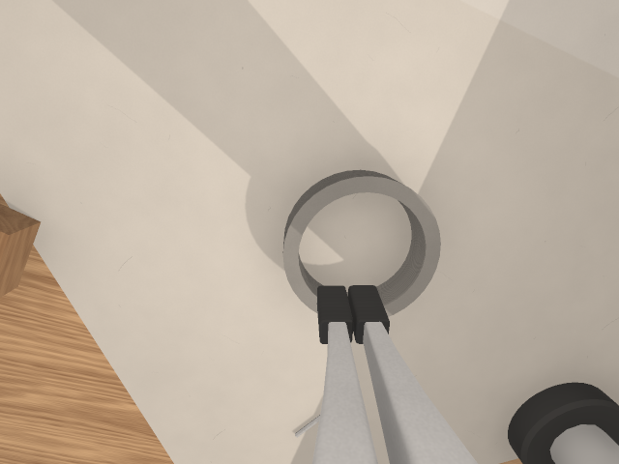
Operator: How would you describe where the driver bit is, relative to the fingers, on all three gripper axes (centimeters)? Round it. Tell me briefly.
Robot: Shift 1 centimeter to the left, 17 centimeters down and 7 centimeters forward.
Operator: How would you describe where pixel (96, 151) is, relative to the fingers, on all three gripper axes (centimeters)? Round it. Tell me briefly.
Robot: Shift 14 centimeters to the left, 4 centimeters up and 9 centimeters forward.
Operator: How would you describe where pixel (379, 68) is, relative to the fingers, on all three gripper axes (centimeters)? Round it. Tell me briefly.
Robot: Shift 3 centimeters to the right, 9 centimeters up and 10 centimeters forward.
